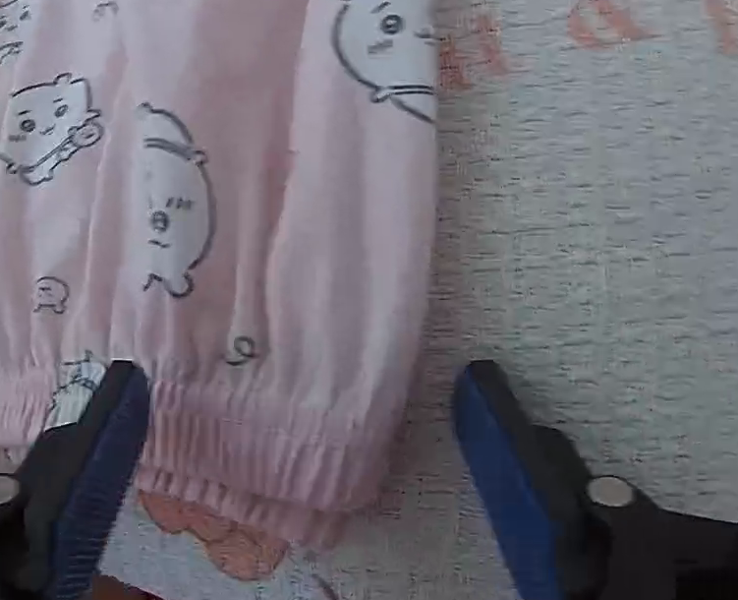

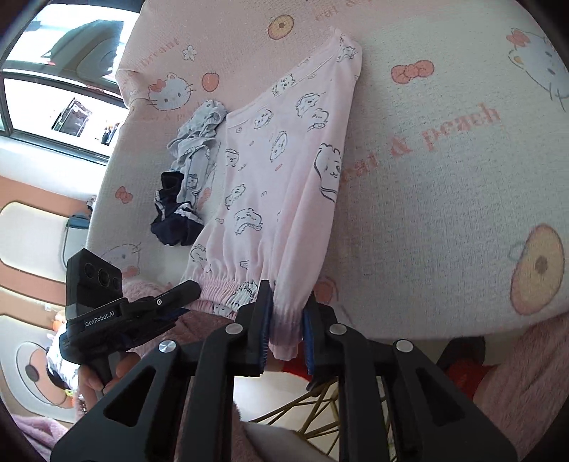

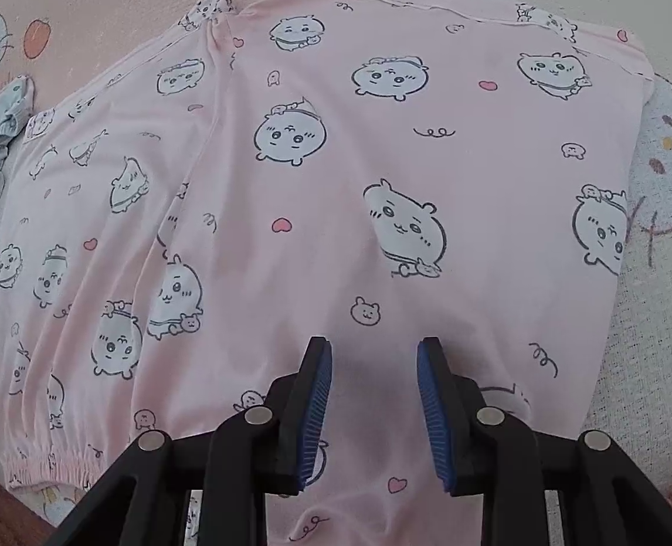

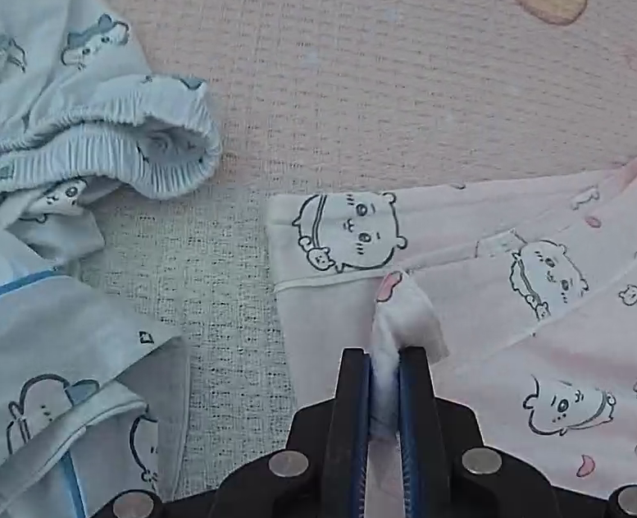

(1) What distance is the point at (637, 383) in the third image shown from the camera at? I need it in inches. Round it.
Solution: around 4 inches
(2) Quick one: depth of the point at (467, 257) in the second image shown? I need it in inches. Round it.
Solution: around 4 inches
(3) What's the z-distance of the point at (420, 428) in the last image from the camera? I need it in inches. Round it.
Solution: around 3 inches
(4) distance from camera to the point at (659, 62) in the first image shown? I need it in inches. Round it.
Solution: around 4 inches
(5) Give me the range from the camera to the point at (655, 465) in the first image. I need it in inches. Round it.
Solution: around 4 inches
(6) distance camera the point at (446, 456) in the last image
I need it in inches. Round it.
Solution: around 3 inches
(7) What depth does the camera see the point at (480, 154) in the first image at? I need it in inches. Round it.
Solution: around 5 inches
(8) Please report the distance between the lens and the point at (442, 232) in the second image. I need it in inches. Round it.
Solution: around 5 inches
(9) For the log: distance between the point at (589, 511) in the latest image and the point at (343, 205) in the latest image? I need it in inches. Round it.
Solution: around 5 inches
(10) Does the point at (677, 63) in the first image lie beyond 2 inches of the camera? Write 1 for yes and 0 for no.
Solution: 1
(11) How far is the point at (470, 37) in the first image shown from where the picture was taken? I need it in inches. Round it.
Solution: around 5 inches
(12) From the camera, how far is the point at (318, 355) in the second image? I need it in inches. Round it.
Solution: around 3 inches
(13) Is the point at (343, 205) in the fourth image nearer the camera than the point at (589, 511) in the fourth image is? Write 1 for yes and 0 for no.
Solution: 0
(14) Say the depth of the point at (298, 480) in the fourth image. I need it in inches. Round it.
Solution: around 3 inches
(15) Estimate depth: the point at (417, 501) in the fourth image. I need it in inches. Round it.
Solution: around 3 inches
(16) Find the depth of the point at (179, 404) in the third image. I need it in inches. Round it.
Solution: around 6 inches
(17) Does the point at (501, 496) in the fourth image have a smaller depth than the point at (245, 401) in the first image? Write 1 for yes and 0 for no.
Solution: 1
